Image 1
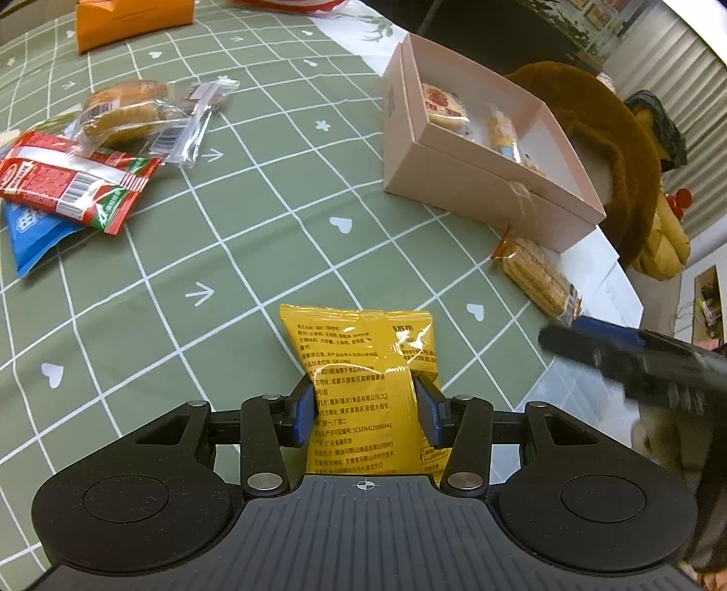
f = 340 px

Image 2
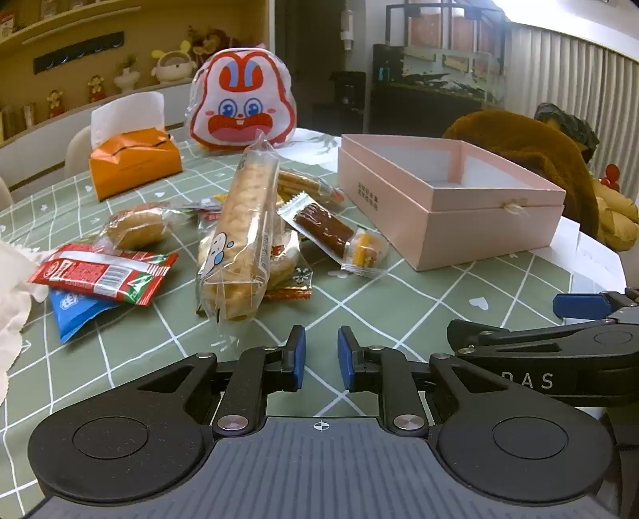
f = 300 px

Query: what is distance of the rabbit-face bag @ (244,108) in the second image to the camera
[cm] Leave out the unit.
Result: 49.2
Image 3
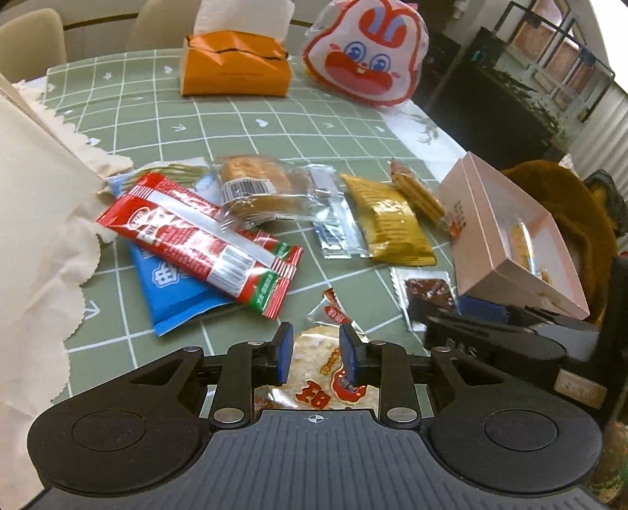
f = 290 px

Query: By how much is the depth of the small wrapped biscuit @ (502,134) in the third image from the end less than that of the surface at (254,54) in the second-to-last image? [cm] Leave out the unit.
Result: 14.7
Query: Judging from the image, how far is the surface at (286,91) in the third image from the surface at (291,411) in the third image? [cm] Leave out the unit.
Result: 43.1
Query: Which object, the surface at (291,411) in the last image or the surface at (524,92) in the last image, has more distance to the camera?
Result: surface at (524,92) in the last image
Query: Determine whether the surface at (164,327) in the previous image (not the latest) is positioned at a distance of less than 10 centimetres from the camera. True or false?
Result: false
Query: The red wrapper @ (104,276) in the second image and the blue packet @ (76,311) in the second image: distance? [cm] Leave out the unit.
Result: 3.7
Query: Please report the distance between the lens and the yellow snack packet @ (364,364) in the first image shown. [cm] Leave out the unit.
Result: 14.6
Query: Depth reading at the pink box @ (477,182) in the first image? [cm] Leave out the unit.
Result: 23.3
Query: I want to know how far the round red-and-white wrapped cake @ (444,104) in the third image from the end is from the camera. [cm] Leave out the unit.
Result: 30.7
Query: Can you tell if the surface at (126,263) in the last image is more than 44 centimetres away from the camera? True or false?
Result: false
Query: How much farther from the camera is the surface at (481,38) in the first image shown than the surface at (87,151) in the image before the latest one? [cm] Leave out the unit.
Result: 81.5
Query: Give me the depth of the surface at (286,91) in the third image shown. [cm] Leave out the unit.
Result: 38.4
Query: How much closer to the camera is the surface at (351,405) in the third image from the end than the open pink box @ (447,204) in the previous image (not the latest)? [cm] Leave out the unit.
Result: 6.5
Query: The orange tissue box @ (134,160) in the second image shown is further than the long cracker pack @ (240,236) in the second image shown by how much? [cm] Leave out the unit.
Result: 22.2
